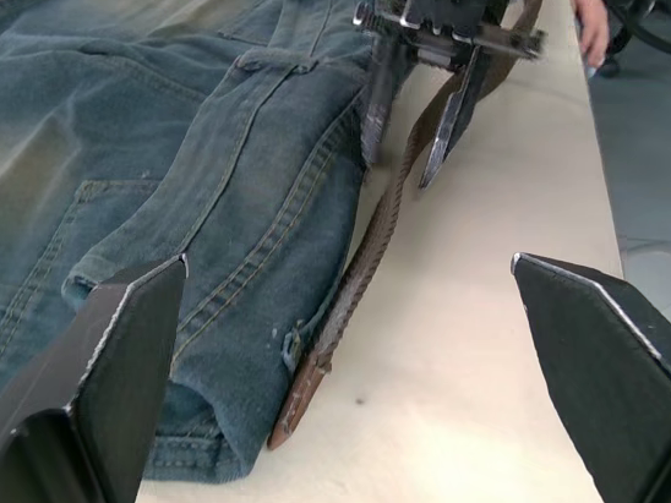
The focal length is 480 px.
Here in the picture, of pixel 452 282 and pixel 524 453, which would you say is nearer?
pixel 524 453

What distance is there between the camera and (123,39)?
37.2 centimetres

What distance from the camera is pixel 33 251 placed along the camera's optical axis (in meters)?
0.237

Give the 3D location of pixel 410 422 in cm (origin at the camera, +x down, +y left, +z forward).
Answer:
(6.5, -2.8, 18.4)

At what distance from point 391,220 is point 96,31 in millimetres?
319

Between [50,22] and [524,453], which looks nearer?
[524,453]

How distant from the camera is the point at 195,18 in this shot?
38.4 centimetres

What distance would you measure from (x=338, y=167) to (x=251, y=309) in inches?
3.65

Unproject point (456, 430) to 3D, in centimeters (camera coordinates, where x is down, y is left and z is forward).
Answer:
(6.6, -4.5, 18.1)

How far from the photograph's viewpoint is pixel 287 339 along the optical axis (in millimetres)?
198

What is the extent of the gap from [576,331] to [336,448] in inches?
4.74

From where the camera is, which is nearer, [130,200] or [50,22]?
[130,200]

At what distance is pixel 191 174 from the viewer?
0.829 ft

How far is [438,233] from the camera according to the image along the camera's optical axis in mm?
239

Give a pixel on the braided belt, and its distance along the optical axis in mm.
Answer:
(369, 245), 236 mm

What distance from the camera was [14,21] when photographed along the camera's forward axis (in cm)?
40.8

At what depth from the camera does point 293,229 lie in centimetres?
22.8

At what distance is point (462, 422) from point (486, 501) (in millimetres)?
27
